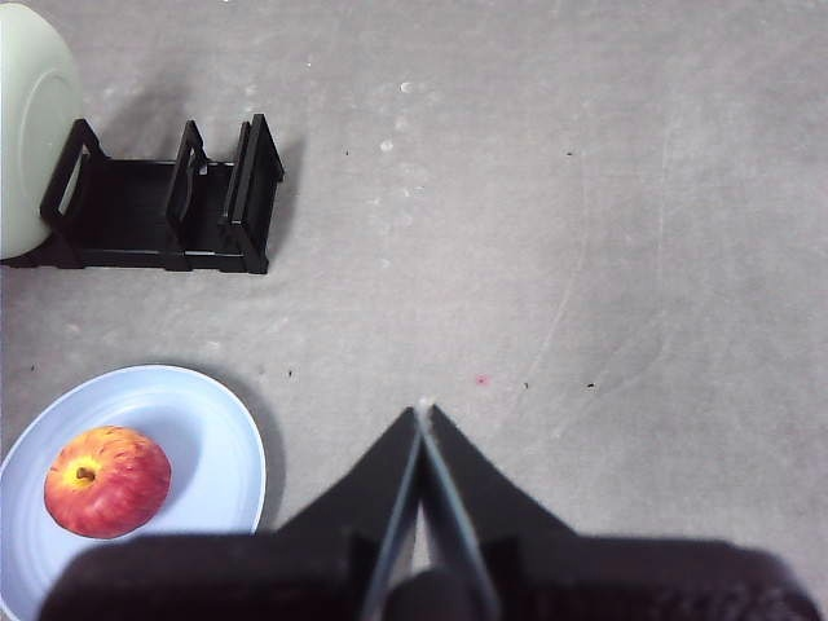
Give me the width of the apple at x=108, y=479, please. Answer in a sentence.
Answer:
I'd put it at 7.2 cm.
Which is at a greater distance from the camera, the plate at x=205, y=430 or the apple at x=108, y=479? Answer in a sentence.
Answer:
The plate is the farther one.
